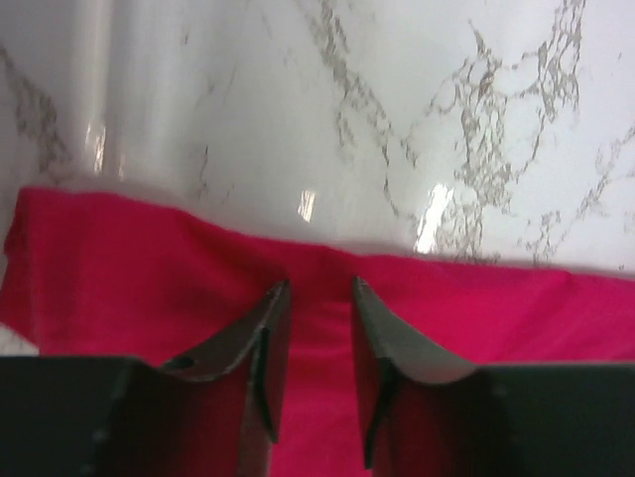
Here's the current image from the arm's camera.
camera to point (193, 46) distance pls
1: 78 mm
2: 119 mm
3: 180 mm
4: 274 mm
2
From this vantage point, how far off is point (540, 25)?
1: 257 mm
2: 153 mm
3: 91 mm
2
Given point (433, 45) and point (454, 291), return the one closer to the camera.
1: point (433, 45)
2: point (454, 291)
1
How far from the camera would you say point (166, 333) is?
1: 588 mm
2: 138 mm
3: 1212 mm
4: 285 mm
2
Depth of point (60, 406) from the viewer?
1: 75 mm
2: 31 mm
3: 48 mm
2
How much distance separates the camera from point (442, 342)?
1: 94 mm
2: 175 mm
2
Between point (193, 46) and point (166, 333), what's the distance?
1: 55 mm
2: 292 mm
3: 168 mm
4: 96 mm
4
